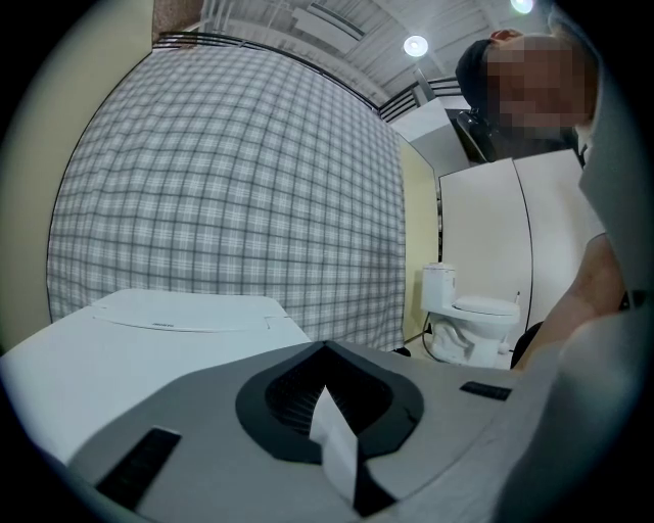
(1) Compared with point (316, 215), is point (239, 300) closer to the camera? (Y/N)
Solution: Y
(2) what depth is point (309, 151) at
Round it.
Solution: 0.57 metres
(3) If you measured straight from point (229, 301) to point (239, 300) with a ruler, what would you get? Round it.
Solution: 0.03 metres
(4) Quick one: depth of point (229, 301)? Round it.
Solution: 0.31 metres
(5) I want to know how far point (419, 333) is from the camera. Round it.
Solution: 1.15 metres
